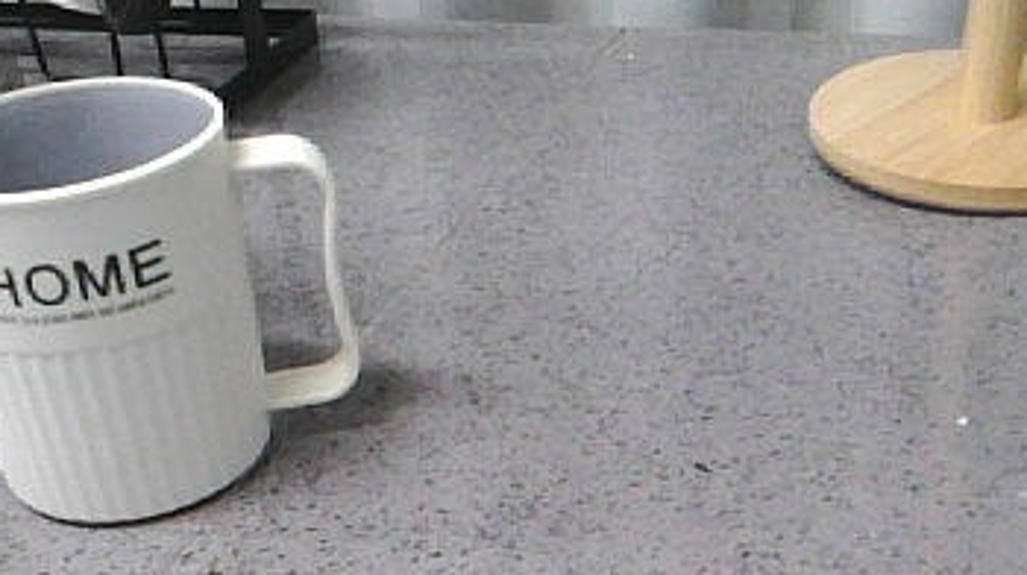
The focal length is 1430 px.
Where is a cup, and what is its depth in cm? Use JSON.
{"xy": [71, 206], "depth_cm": 32.0}
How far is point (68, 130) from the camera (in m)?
0.374
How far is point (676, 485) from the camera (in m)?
0.370
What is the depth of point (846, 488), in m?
0.362
